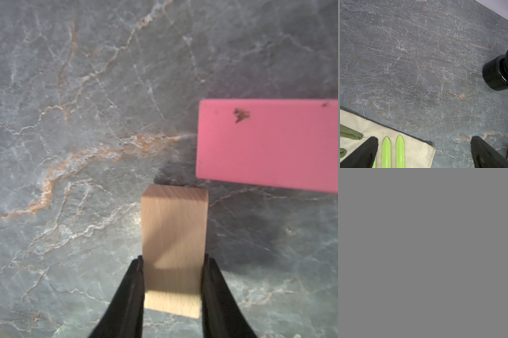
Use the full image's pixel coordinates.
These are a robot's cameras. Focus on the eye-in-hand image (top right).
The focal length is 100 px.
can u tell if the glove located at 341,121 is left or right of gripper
Left

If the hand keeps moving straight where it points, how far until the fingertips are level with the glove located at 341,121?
3.1 in

